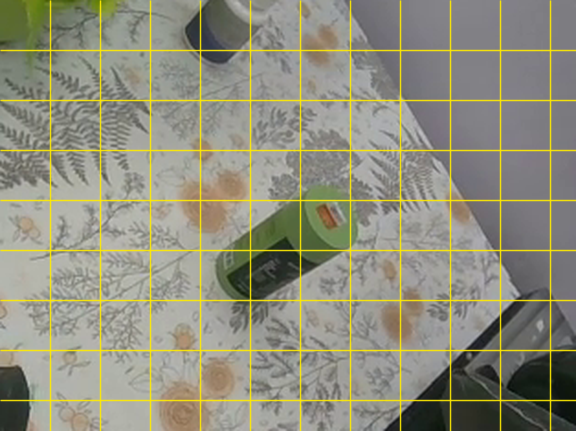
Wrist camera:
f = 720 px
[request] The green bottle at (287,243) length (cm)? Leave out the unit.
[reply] 11.7
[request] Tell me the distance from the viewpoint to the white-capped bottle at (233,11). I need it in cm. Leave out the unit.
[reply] 59.0
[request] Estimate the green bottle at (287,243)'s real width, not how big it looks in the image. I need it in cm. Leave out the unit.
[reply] 4.8
